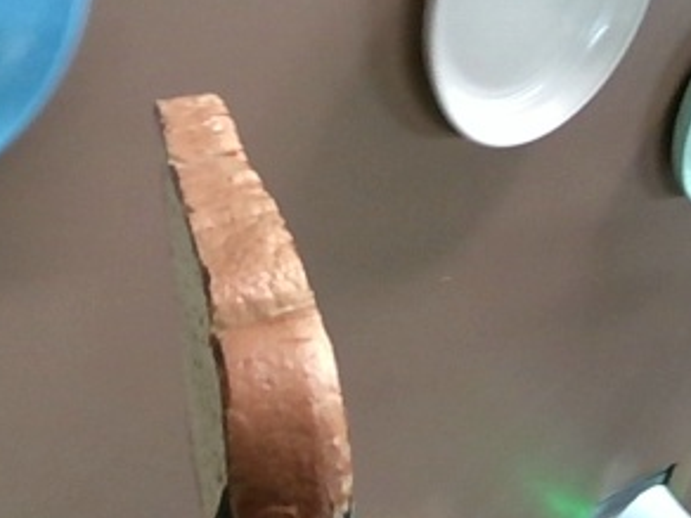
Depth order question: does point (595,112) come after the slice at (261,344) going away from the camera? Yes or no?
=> Yes.
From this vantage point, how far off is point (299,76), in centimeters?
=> ~47.6 cm.
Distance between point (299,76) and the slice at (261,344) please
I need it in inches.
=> ~14.2 in.
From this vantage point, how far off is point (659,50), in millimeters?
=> ~693 mm.
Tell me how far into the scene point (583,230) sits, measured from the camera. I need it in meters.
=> ~0.756 m.
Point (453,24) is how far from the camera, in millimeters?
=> ~515 mm.
